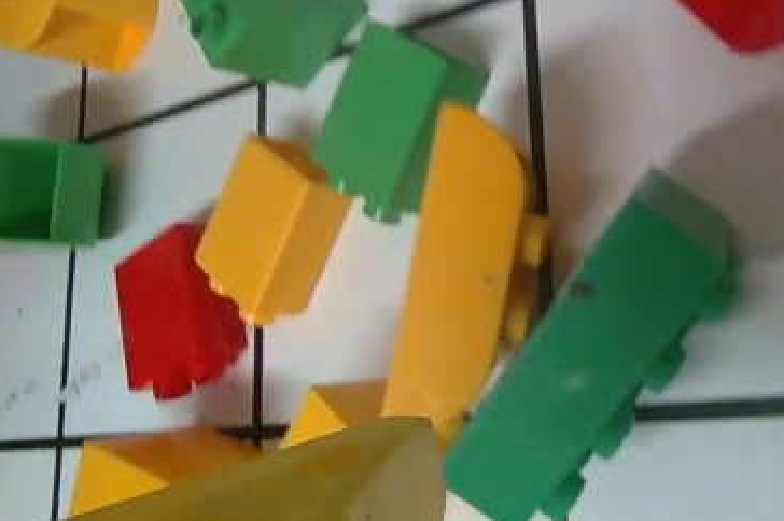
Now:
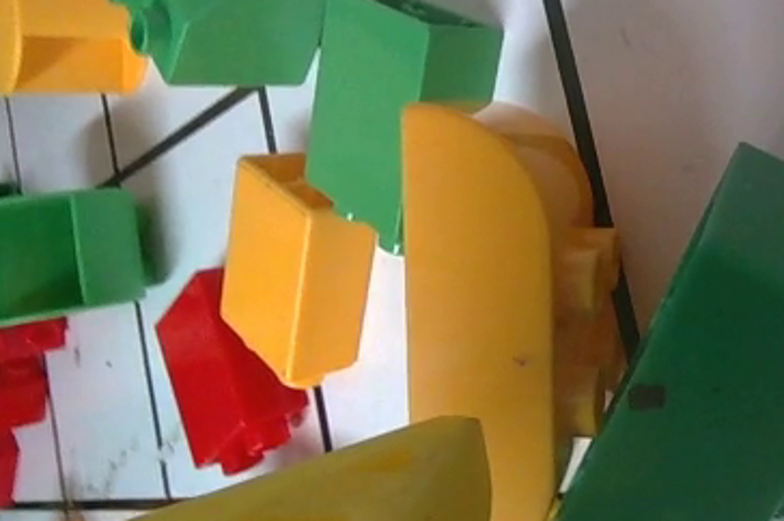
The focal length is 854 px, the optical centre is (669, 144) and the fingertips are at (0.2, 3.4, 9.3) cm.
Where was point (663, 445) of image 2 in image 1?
[586, 322]
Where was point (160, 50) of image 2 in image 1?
[211, 40]
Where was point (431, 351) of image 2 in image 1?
[427, 269]
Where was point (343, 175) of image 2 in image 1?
[348, 155]
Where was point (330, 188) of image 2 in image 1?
[331, 165]
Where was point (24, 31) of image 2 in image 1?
[55, 1]
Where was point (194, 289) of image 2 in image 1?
[170, 236]
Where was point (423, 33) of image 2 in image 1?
[439, 64]
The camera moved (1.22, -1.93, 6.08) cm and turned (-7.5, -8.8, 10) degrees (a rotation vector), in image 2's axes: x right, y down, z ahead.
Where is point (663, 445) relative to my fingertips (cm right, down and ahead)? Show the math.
In image 1: (586, 322)
Lens distortion: small
Without the rotation = (586, 322) rotated by (7.5, 8.8, -10) degrees = (739, 208)
Disparity in y = 208 - 445 = -237 px
Pixels from centre = 208 - 144 = 64 px
Depth = (focal length * move down - pixels from centre * move ahead) / disparity = (854 * (-1.93) - 64 * 6.08) / (-237) = (-1648.22 - 389.12) / (-237) = -2037.34 / (-237) = 8.6 cm
Right of the camera = (x - centre x) * depth / focal length = (663 - 669) * 8.6 / 854 = -0.1 cm
Down from the camera = (y - centre y) * depth / focal length = (445 - 144) * 8.6 / 854 = 3.0 cm
From the fingertips = (right, down, depth) - fingertips = (-0.1, 3.0, 8.6) - (0.2, 3.4, 9.3) = (-0.3, -0.4, -0.7) cm
Between the fingers? yes
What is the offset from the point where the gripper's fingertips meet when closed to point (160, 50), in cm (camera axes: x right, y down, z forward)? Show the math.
In image 1: (211, 40)
Lens distortion: small
Without the rotation = (211, 40) rotated by (7.5, 8.8, -10) degrees = (342, 3)
Disparity in x = 342 - 160 = 182 px
Pixels from centre = 342 - 669 = -327 px
Depth = (focal length * move right - pixels from centre * move ahead) / disparity = (854 * 1.22 - (-327) * 6.08) / 182 = (1041.88 - (-1988.16)) / 182 = 3030.04 / 182 = 16.6 cm
Right of the camera = (x - centre x) * depth / focal length = (160 - 669) * 16.6 / 854 = -9.9 cm
Down from the camera = (y - centre y) * depth / focal length = (50 - 144) * 16.6 / 854 = -1.8 cm
From the fingertips = (right, down, depth) - fingertips = (-9.9, -1.8, 16.6) - (0.2, 3.4, 9.3) = (-10.1, -5.2, 7.3) cm
Between the fingers? no
